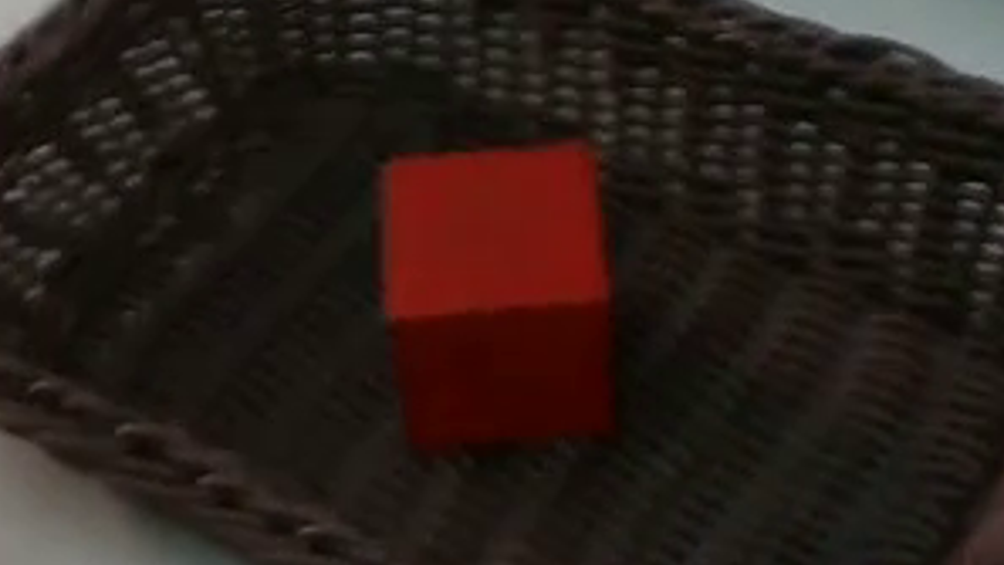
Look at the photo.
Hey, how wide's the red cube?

Approx. 2.0 in.

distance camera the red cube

Approx. 18.5 in.

